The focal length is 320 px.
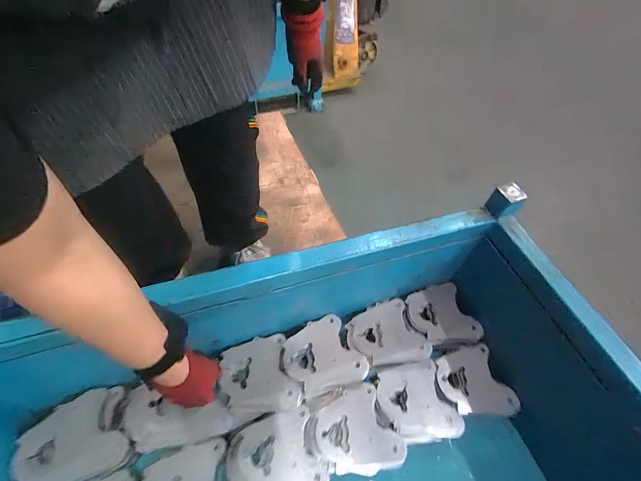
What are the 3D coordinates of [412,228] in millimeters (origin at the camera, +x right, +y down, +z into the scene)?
(163, -21, 562)

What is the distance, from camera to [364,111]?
1.485 m

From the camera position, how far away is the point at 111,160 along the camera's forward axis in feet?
1.404

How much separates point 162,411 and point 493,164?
108.0 centimetres

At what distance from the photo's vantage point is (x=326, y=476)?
21.25 inches

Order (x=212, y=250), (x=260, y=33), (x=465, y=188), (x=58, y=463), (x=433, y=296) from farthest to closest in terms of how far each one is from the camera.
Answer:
(x=465, y=188) → (x=212, y=250) → (x=433, y=296) → (x=58, y=463) → (x=260, y=33)

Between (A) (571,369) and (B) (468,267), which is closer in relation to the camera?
(A) (571,369)

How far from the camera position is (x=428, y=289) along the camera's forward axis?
0.708 metres

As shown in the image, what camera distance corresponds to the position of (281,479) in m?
0.525

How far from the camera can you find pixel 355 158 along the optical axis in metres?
1.507

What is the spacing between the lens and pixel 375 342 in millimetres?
655

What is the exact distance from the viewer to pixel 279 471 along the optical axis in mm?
531

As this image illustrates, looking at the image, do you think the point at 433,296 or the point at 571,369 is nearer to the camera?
the point at 571,369

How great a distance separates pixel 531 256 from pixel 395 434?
1.296ft

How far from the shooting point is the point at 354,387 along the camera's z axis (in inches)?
24.03

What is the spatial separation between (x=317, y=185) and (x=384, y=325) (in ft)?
1.840

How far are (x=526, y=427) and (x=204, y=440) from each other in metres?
0.608

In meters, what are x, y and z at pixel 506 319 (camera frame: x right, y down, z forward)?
(0.358, 0.153, 0.613)

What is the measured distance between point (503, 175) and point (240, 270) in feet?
2.807

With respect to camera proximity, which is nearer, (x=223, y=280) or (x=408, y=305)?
(x=223, y=280)

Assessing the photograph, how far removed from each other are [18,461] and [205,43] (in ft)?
2.304

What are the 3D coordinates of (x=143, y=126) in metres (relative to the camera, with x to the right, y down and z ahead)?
(-0.244, -0.156, 0.437)

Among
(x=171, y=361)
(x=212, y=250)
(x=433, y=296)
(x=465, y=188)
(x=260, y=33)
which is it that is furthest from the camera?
(x=465, y=188)
